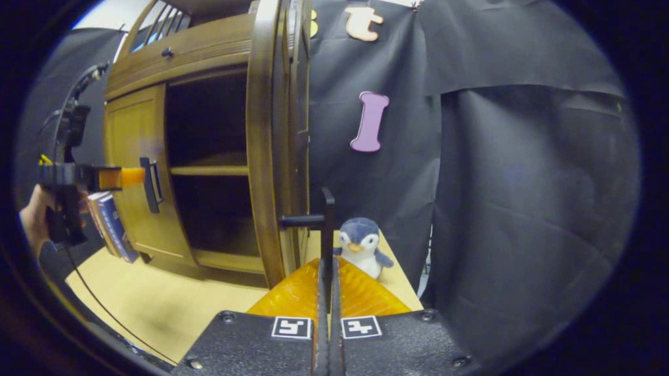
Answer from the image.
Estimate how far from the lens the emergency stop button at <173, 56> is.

I'd need a view that shows the emergency stop button, and this one doesn't.

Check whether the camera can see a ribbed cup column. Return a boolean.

false

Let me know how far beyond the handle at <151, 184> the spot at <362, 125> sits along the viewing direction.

about 54.0 cm

